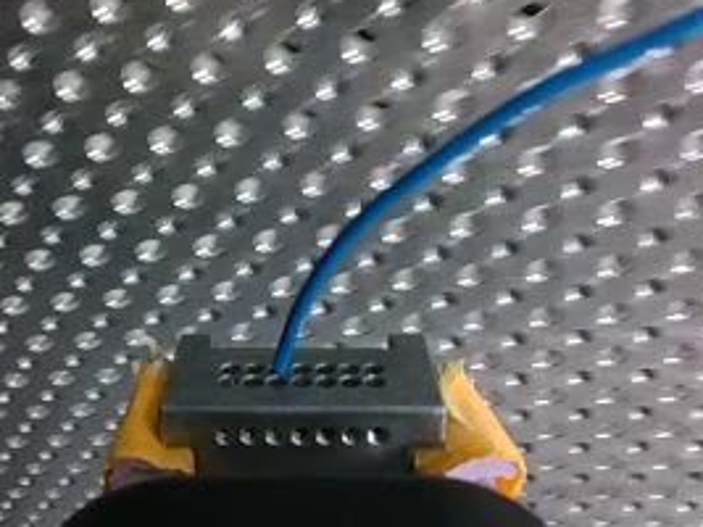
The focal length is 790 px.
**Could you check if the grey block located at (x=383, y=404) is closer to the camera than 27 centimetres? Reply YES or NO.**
YES

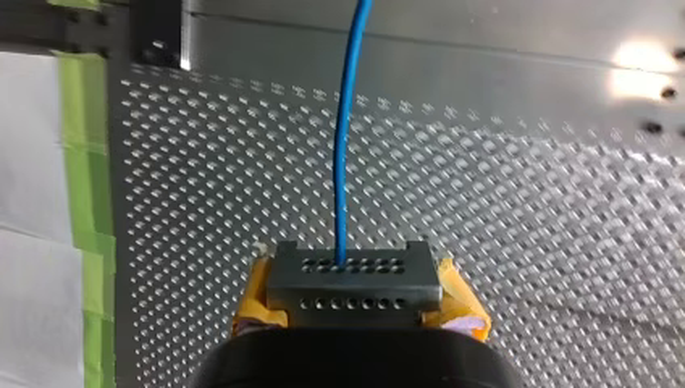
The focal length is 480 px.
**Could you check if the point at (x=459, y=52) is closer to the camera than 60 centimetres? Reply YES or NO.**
YES

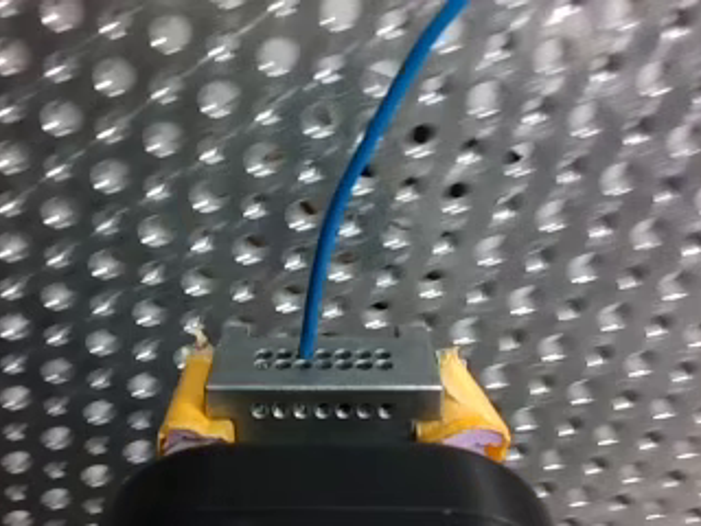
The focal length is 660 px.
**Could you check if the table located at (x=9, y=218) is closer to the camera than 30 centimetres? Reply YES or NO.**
YES

